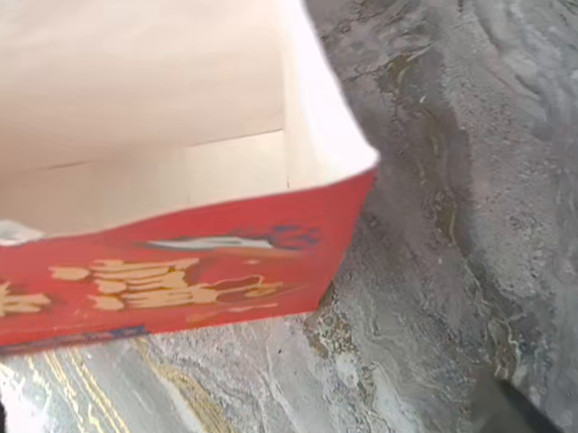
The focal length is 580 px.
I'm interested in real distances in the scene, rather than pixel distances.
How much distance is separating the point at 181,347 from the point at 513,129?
0.25m

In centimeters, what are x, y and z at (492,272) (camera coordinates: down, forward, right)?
(2.7, 37.2, 12.0)

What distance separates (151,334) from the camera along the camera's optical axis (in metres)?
0.35

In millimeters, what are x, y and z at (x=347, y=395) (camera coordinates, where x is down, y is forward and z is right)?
(89, 355, 31)

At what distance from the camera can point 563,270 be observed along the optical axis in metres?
0.37

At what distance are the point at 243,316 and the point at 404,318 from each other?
0.10 metres

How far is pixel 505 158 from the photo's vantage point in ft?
1.28

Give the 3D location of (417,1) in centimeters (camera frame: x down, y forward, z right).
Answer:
(-15.2, 42.2, 9.6)

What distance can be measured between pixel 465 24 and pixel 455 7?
16mm

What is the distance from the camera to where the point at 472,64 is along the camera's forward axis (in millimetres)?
408

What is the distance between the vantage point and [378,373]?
358 millimetres

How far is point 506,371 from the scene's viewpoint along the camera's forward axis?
1.175ft

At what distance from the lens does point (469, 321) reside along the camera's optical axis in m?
0.36

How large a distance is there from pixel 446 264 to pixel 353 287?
0.06m

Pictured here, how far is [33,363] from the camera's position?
0.36 meters

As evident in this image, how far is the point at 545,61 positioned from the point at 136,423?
34.4 centimetres

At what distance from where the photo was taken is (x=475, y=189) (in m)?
0.38
